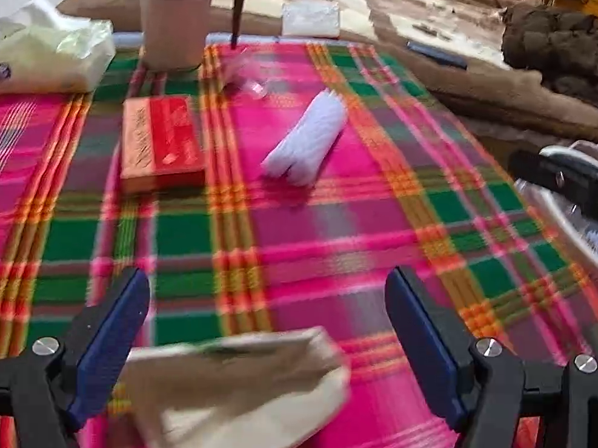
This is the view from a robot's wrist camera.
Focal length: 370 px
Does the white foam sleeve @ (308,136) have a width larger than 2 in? nope
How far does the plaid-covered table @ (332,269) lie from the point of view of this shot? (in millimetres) 221 mm
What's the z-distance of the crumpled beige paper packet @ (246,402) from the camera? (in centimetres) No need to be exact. 13 cm
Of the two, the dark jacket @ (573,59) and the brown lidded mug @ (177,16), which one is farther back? the dark jacket
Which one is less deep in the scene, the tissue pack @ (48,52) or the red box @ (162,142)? the red box
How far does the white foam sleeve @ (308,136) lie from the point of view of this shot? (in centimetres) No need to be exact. 27 cm
